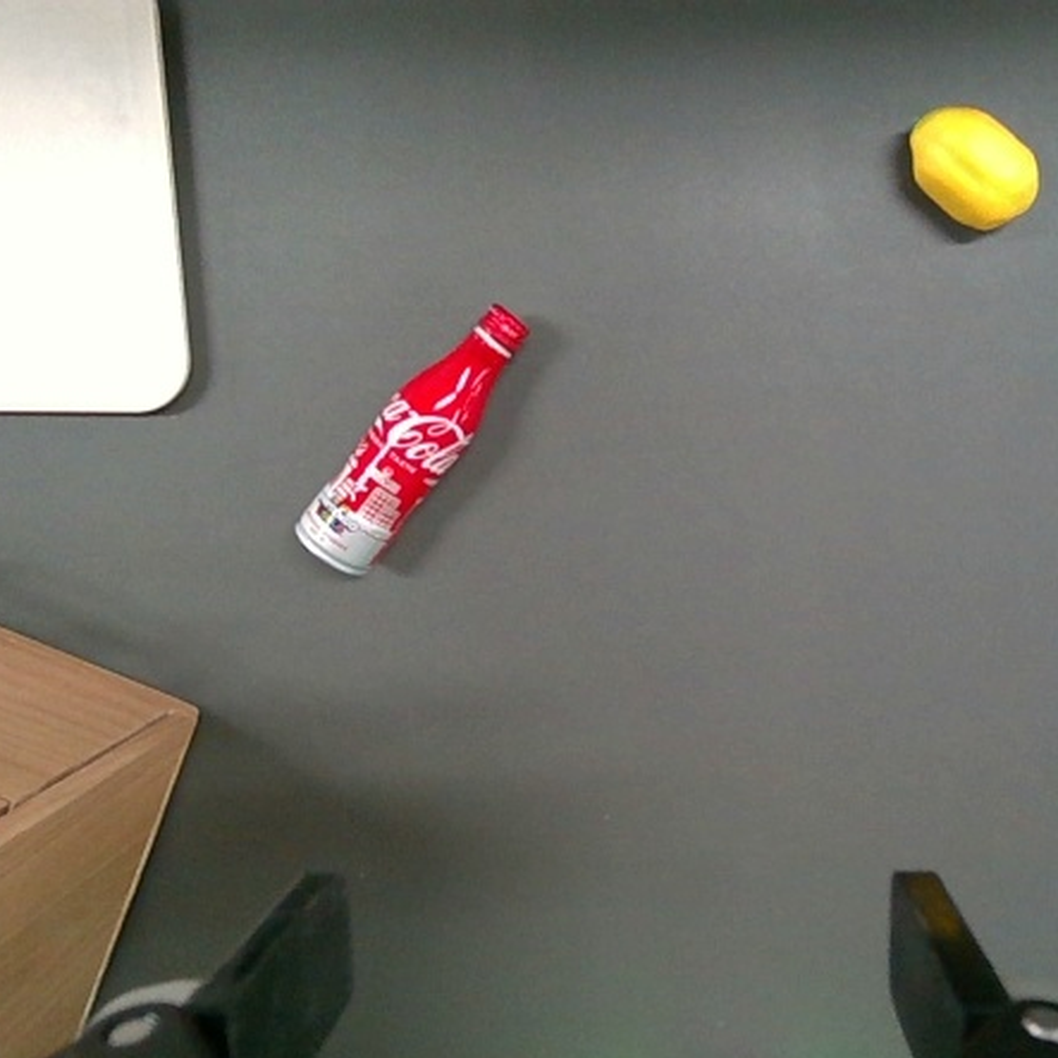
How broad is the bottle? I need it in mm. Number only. 51
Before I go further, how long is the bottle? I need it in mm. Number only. 186
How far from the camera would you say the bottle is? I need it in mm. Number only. 538
